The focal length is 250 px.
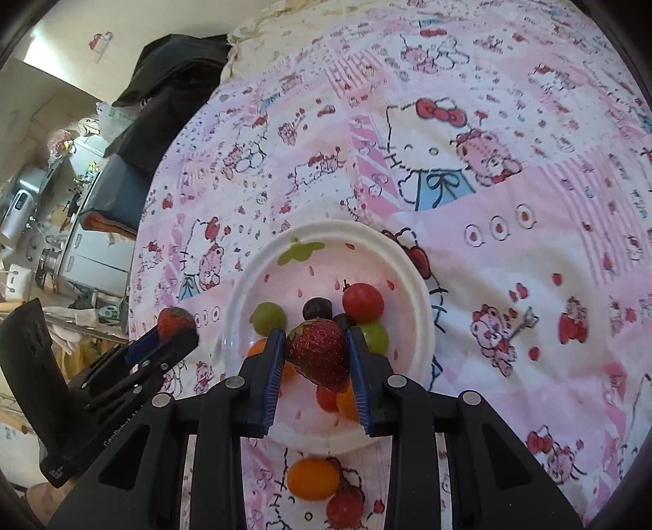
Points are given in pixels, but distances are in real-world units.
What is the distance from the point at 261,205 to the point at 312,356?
0.225 meters

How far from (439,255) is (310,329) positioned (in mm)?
104

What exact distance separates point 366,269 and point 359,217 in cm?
4.3

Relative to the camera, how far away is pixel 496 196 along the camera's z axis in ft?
0.470

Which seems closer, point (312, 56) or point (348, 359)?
point (348, 359)

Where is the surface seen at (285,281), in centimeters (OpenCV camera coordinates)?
(-3.0, 1.0, 24.8)

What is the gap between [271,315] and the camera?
22.5 centimetres

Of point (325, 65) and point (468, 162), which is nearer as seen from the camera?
point (468, 162)

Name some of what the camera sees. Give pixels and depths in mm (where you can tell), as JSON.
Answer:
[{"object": "pink Hello Kitty cloth", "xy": [509, 204], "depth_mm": 136}, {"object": "kitchen counter", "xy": [67, 232]}, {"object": "orange tomato", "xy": [313, 479], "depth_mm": 144}]

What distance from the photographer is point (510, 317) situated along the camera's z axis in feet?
0.411

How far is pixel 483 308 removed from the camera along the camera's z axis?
0.140 meters

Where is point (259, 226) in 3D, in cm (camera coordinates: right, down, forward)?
(-6.4, -5.1, 27.9)

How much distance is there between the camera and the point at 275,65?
0.498 m

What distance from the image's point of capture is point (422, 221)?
0.172m

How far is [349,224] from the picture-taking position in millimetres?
204

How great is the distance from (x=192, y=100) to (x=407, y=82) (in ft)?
2.807

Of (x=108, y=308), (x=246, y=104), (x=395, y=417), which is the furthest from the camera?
(x=108, y=308)

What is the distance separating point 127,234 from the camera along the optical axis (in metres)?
0.446
